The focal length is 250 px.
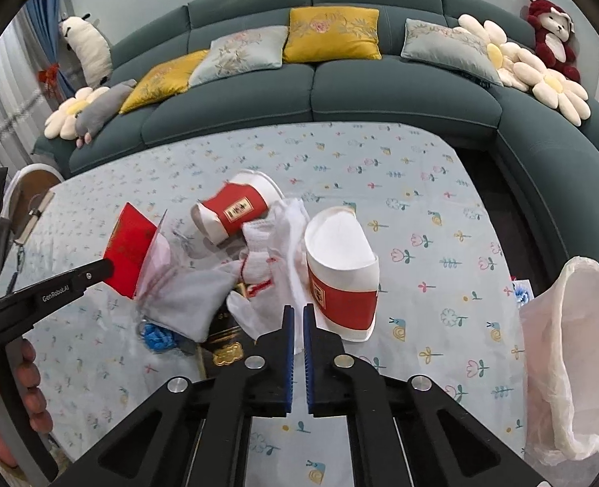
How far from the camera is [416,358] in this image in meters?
0.167

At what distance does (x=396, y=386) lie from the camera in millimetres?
68

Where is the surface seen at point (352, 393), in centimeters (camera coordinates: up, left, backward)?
(-4.6, -1.6, -6.6)

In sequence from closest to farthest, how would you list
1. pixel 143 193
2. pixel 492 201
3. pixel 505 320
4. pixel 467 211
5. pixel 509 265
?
pixel 505 320
pixel 467 211
pixel 143 193
pixel 509 265
pixel 492 201

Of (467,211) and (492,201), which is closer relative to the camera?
(467,211)

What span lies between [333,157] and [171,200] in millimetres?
242

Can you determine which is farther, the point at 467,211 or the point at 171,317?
the point at 467,211

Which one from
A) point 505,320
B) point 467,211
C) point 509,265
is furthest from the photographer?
point 509,265

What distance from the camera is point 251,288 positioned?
0.208 metres

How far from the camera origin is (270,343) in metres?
0.091

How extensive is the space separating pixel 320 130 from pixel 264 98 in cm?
46.7

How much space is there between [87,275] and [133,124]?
3.375ft

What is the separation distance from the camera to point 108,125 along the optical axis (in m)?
0.872

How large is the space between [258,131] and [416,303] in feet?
1.222

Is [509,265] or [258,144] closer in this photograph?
[258,144]

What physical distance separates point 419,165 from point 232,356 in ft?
1.041

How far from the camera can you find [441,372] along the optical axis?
0.511 ft

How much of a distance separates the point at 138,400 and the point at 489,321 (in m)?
0.338

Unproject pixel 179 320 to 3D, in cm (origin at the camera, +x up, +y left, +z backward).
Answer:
(-6.4, 10.1, -18.5)

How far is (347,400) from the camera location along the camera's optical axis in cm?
6.5

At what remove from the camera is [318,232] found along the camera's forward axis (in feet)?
0.478

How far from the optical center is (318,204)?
0.913ft

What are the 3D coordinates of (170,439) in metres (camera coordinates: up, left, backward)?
(-0.049, 0.033, -0.042)
